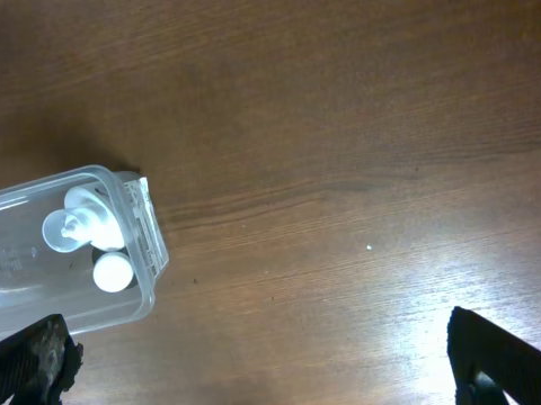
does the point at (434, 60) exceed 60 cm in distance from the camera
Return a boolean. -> false
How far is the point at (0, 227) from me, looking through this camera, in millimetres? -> roughly 386 mm
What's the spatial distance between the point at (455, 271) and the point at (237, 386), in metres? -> roughly 0.270 m
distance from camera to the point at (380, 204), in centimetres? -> roughly 38.0 cm
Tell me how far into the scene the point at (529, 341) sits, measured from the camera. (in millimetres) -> roughly 403 mm
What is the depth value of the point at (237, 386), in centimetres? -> roughly 41.6 cm
